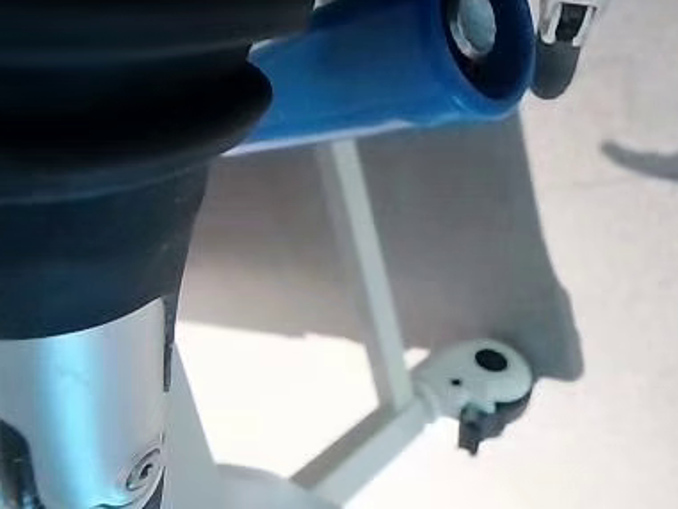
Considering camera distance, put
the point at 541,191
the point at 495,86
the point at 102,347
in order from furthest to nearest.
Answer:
the point at 541,191 > the point at 495,86 > the point at 102,347

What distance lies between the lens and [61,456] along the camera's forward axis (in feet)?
0.249

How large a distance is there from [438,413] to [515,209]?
0.245 metres

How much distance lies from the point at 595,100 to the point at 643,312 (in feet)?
0.753

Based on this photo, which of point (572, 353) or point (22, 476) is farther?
point (572, 353)

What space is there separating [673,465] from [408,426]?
30.3cm

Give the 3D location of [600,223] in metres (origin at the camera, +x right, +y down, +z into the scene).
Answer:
(0.278, -0.033, 0.568)

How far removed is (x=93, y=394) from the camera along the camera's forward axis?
0.242ft

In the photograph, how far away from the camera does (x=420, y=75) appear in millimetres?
89

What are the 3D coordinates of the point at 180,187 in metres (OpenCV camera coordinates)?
(-0.018, -0.008, 0.068)

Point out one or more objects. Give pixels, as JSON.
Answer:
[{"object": "blue handle", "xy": [397, 63]}]

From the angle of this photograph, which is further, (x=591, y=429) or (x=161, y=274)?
(x=591, y=429)

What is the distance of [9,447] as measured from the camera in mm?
71

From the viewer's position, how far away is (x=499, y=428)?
2.021ft

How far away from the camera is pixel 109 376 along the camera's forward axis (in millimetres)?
76

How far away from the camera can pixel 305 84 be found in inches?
4.18

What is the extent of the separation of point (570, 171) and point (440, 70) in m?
0.541

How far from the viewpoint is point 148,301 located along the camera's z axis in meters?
0.076
